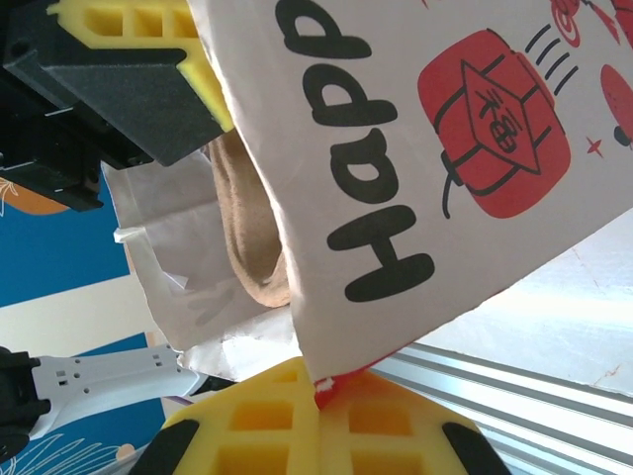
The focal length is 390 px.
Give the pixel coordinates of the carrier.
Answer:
(251, 237)

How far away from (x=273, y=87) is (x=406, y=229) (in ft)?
0.118

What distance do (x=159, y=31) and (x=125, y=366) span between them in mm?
410

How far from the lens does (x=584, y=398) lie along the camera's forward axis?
0.916 ft

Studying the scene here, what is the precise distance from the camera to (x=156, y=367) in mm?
458

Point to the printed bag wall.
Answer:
(425,168)

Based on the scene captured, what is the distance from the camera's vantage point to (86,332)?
2.416 feet

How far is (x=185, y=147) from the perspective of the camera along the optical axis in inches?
5.76

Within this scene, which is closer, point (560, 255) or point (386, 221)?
point (386, 221)

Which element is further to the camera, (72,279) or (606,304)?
(72,279)

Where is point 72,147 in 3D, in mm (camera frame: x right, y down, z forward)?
(-86, -32, 138)

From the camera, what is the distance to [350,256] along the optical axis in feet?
0.230

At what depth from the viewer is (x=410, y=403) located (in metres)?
0.069

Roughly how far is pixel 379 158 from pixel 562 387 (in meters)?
0.305

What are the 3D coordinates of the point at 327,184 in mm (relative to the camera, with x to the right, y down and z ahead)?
(2, -10, 70)

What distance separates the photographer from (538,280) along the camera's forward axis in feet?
0.941

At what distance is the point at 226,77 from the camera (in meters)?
0.070

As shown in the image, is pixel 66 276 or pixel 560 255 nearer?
pixel 560 255

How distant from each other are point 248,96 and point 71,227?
0.792 m
